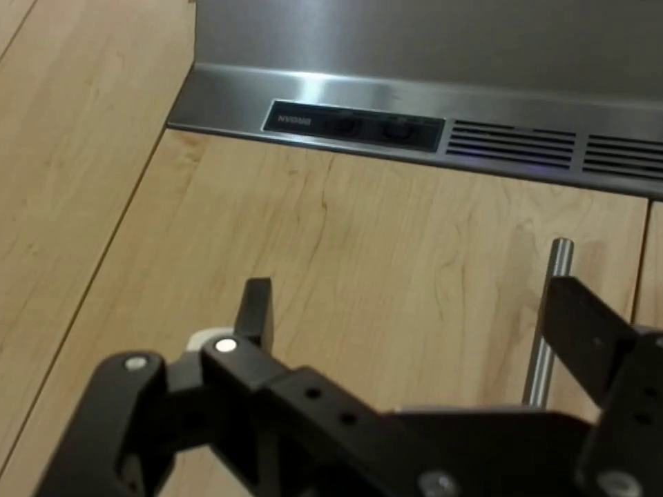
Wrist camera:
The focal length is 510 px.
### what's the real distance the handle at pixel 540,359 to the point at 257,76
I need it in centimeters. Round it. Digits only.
33

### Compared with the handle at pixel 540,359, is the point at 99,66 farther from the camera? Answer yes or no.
Yes.

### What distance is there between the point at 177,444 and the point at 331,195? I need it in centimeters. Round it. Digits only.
29

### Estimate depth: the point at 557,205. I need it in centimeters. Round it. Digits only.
34

